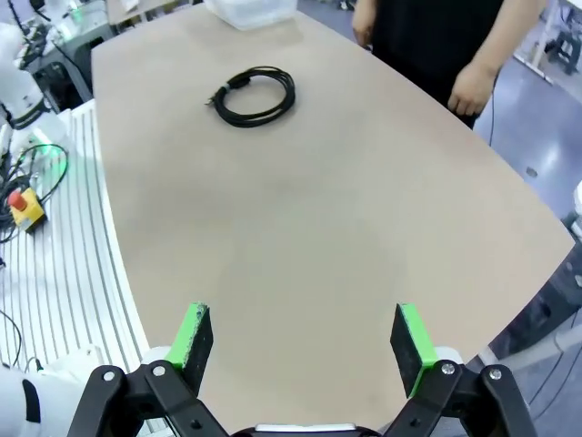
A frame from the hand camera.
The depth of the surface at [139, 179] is forty-nine centimetres.
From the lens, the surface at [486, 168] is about forty-six centimetres away.
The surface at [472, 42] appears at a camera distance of fifty-eight centimetres.
